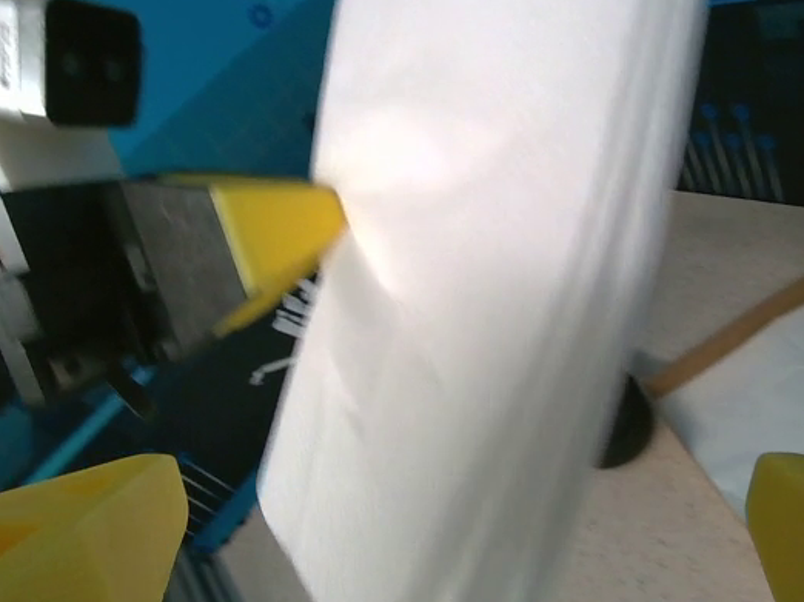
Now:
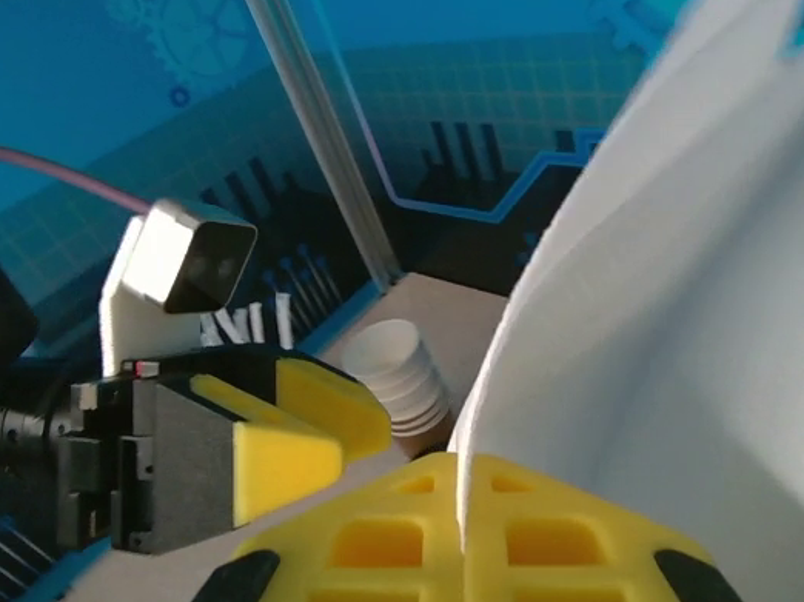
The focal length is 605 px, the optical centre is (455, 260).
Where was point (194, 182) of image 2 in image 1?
[293, 108]
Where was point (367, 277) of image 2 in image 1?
hidden
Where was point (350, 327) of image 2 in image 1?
hidden
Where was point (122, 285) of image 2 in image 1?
moved
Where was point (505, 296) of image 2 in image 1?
hidden
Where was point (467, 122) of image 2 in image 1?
out of view
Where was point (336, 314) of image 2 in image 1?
hidden
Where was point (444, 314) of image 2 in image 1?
hidden
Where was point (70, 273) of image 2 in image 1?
hidden
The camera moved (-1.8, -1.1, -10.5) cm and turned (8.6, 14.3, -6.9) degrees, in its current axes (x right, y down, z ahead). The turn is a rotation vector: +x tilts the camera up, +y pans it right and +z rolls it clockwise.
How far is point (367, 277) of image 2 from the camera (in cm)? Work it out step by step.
Same point in image 1: hidden, so can't triangulate
Depth ≈ 110.7 cm
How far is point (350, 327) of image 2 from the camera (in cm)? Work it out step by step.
Same point in image 1: hidden, so can't triangulate
Depth ≈ 103.2 cm
